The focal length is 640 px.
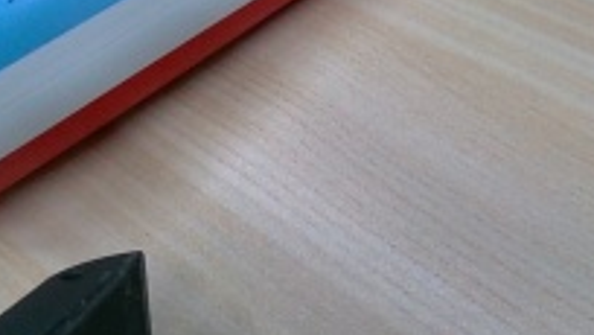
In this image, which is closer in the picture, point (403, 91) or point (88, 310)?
point (88, 310)

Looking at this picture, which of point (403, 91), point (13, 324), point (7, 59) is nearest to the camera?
point (13, 324)

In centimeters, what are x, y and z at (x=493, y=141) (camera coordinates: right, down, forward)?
(3.8, -0.5, 12.1)

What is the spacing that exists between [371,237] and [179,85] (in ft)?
0.172

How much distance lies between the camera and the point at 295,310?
0.107 meters

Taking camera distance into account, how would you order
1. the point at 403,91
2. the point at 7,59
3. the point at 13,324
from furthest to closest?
the point at 403,91 → the point at 7,59 → the point at 13,324

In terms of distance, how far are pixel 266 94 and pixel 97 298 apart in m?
0.068

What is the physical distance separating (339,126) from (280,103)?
0.043ft

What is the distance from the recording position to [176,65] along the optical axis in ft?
0.409

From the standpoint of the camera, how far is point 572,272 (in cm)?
10.5

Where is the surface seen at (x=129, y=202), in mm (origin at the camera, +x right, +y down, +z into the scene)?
(-30, 7, 121)

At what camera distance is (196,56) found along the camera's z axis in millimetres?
127

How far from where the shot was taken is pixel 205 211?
4.69 inches

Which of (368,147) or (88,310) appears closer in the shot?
(88,310)

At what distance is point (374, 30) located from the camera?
138 millimetres

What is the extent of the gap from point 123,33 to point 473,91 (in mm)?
66

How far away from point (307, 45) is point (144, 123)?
37mm

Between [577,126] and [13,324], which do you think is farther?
[577,126]

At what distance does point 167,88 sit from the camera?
0.135m

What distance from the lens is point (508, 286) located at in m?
0.105

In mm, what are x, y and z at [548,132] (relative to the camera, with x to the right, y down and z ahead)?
(49, -7, 121)

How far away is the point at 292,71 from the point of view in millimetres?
135
